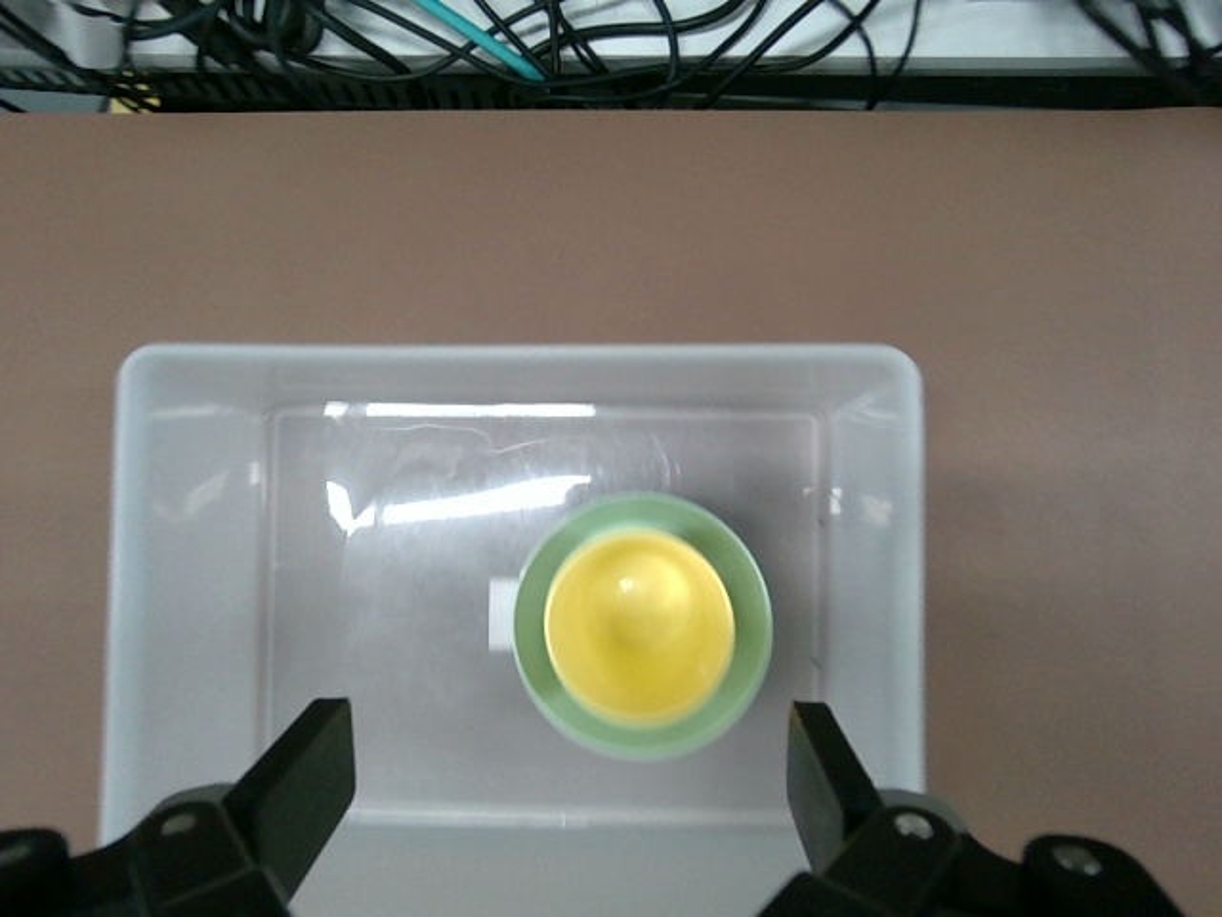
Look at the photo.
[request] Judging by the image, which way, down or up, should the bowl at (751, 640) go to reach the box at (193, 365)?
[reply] Up
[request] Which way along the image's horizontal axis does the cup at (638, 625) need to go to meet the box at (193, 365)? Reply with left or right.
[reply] Left
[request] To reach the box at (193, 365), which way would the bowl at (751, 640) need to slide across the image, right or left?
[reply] Left
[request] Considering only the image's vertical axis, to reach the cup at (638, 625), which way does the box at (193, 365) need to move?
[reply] Down
